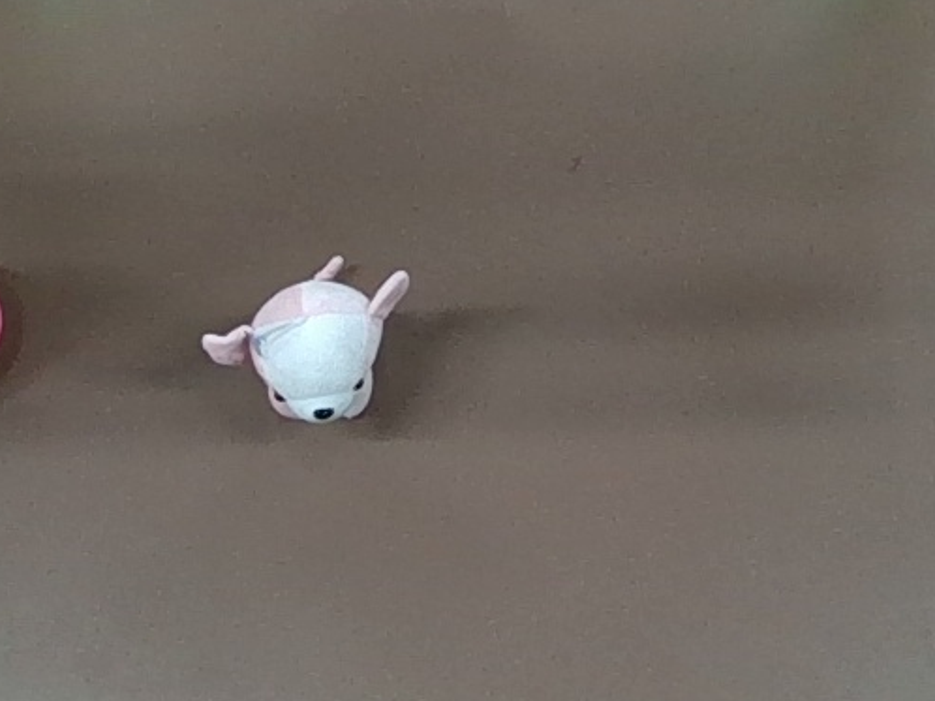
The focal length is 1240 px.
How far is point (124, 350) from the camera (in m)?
1.138
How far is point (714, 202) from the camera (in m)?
1.179
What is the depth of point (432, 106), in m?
1.224
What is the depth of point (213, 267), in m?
1.166
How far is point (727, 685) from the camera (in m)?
1.025
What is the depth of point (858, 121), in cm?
120.8
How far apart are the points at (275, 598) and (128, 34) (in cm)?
59.1
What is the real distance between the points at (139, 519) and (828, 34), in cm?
81.9
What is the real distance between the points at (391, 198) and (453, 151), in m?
0.078
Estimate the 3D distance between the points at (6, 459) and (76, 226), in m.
0.232
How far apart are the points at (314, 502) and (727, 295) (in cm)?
42.3
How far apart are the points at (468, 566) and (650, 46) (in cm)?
55.2
